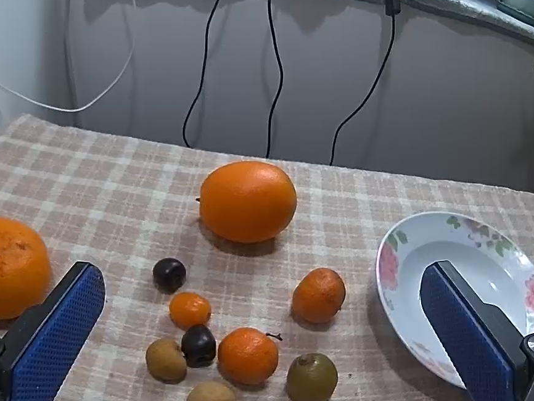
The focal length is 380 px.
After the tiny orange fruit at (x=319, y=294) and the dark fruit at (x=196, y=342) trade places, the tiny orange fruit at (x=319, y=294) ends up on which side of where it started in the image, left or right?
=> left
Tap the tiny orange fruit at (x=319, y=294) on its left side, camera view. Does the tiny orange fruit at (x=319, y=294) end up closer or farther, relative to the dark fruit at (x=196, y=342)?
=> farther
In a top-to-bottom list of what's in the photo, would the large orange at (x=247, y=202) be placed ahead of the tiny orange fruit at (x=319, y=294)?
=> yes
